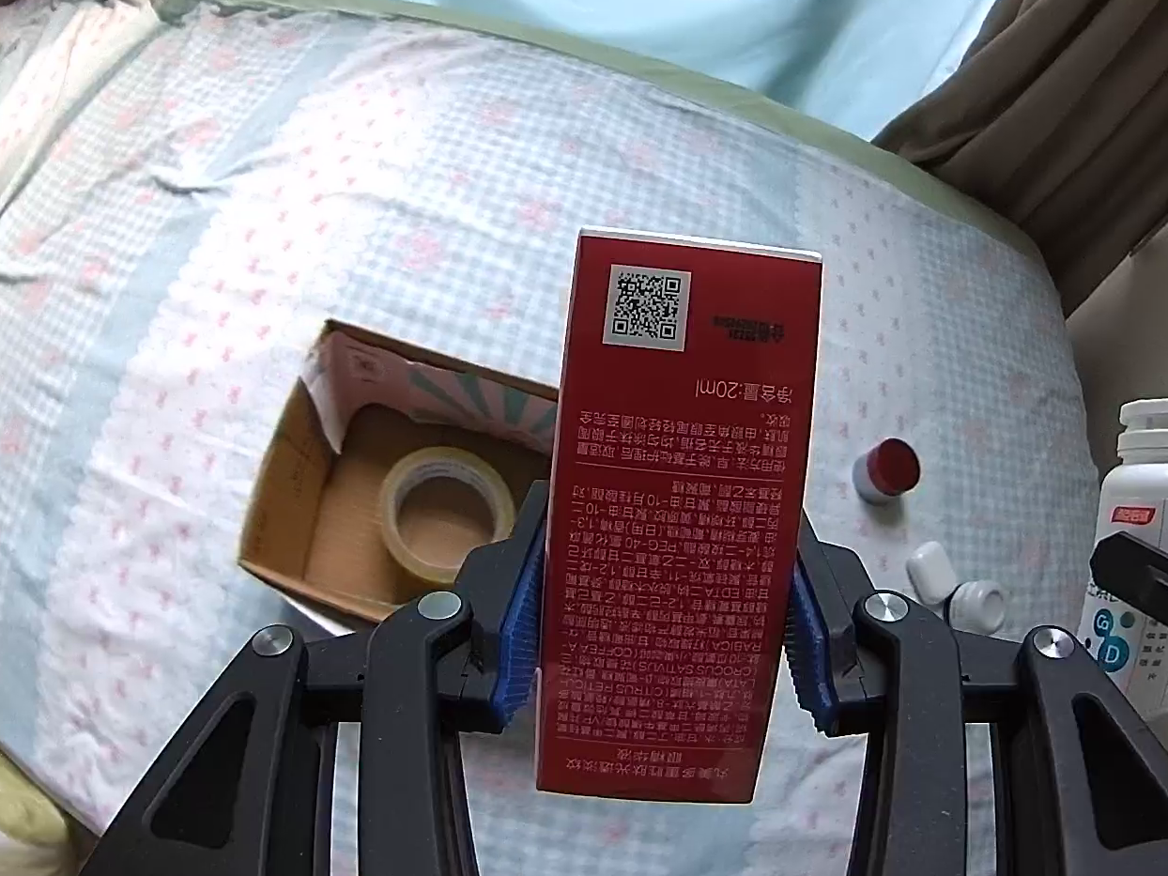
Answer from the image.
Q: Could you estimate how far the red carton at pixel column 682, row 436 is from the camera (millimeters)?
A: ~87 mm.
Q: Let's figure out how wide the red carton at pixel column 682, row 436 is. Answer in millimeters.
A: ~39 mm.
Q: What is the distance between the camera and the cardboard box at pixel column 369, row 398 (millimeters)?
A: ~401 mm.
